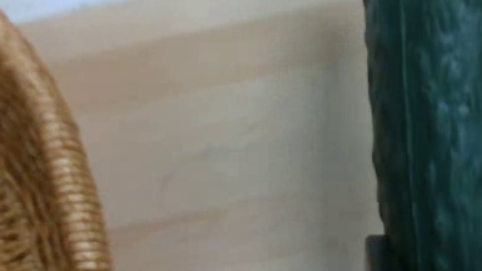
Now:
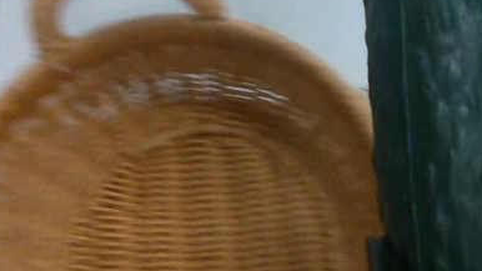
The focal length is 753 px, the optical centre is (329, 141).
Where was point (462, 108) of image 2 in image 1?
moved
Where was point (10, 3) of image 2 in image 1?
out of view
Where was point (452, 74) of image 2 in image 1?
moved
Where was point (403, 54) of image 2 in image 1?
moved
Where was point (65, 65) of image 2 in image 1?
out of view
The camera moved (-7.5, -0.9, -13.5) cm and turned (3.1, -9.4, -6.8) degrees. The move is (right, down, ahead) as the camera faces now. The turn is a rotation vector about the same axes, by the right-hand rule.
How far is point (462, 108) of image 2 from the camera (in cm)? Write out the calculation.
In image 1: it moved, so can't triangulate
Depth by eye ≈ 15.0 cm
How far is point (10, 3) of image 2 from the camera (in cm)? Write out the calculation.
In image 1: out of view, so can't triangulate
Depth by eye ≈ 53.1 cm
